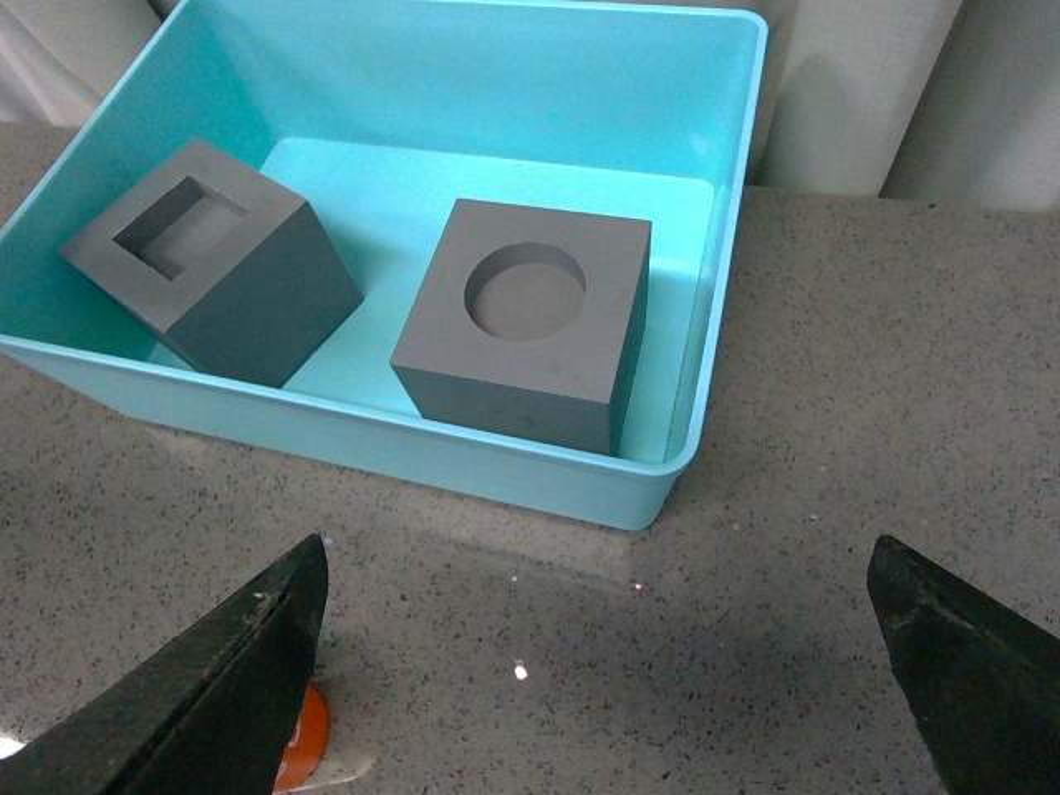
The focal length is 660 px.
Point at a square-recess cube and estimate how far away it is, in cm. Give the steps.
Position in the image: (222, 260)
Endpoints: (155, 333), (290, 193)
Span in the image = √((290 − 155)² + (333 − 193)²) = 194 px
Physical span ≈ 9.1 cm
Distance = focal length × physical span ÷ span in the image = 660 × 9.1 ÷ 194 = 31.0 cm
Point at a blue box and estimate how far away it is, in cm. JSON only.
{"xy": [399, 108], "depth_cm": 40.7}
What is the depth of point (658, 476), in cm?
21.0
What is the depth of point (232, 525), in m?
0.33
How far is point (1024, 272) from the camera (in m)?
0.34
